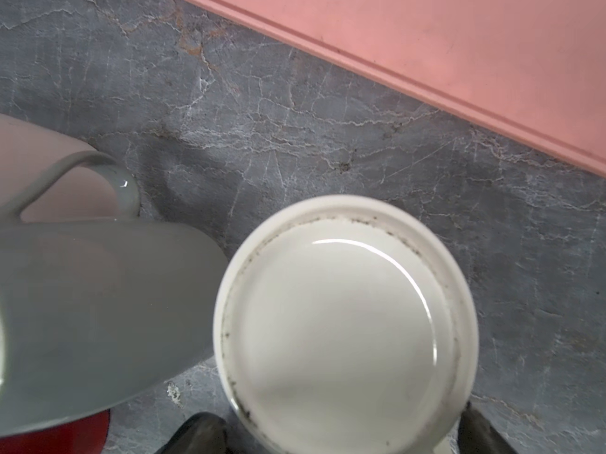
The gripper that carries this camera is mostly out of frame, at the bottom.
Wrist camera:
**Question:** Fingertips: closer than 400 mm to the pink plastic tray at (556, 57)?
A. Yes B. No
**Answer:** A

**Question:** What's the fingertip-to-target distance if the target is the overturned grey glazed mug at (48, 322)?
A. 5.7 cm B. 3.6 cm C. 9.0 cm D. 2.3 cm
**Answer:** C

